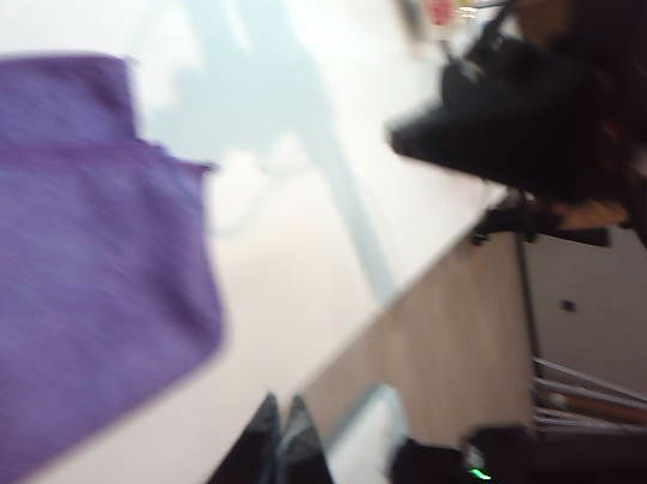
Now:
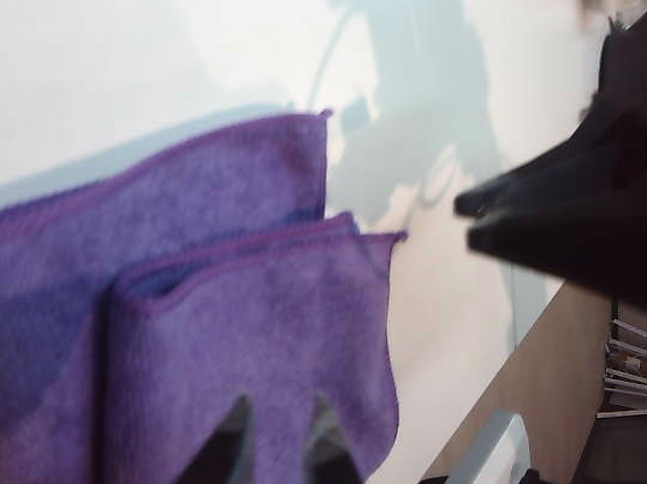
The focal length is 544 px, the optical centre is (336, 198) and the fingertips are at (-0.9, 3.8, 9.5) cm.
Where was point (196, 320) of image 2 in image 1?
[17, 197]
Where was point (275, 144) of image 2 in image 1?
[85, 80]
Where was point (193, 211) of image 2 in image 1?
[8, 117]
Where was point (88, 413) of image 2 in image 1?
out of view
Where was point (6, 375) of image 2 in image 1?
out of view
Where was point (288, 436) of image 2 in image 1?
[115, 315]
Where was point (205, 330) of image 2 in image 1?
[27, 209]
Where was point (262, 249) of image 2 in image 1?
[76, 155]
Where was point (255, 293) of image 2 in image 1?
[73, 192]
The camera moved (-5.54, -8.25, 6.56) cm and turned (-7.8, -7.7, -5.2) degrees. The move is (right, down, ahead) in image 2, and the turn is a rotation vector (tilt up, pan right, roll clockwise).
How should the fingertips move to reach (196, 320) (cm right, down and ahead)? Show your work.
Same point in image 1: (17, 197)
Lens distortion: small
With the camera's turn undone = (17, 197) rotated by (7.8, 7.7, 5.2) degrees = (110, 101)
Parallax in y = 101 - 320 = -219 px
Pixels from centre = 101 - 198 = -97 px
Depth = (focal length * move down - pixels from centre * move ahead) / parallax = (544 * (-8.25) - (-97) * 6.56) / (-219) = (-4488 - (-636.32)) / (-219) = -3851.68 / (-219) = 17.6 cm
Right of the camera = (x - centre x) * depth / focal length = (196 - 336) * 17.6 / 544 = -4.5 cm
Down from the camera = (y - centre y) * depth / focal length = (320 - 198) * 17.6 / 544 = 3.9 cm
Offset = (right, down, depth) - fingertips = (-4.5, 3.9, 17.6) - (-0.9, 3.8, 9.5) = (-3.6, 0.1, 8.1) cm
Between the fingers? no
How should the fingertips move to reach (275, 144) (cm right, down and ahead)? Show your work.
Same point in image 1: (85, 80)
Lens distortion: small
With the camera's turn undone = (85, 80) rotated by (7.8, 7.7, 5.2) degrees = (175, -11)
Parallax in y = -11 - 144 = -155 px
Pixels from centre = -11 - 198 = -209 px
Depth = (focal length * move down - pixels from centre * move ahead) / parallax = (544 * (-8.25) - (-209) * 6.56) / (-155) = (-4488 - (-1371.04)) / (-155) = -3116.96 / (-155) = 20.1 cm
Right of the camera = (x - centre x) * depth / focal length = (275 - 336) * 20.1 / 544 = -2.3 cm
Down from the camera = (y - centre y) * depth / focal length = (144 - 198) * 20.1 / 544 = -2.0 cm
Offset = (right, down, depth) - fingertips = (-2.3, -2.0, 20.1) - (-0.9, 3.8, 9.5) = (-1.4, -5.8, 10.6) cm
Between the fingers? no
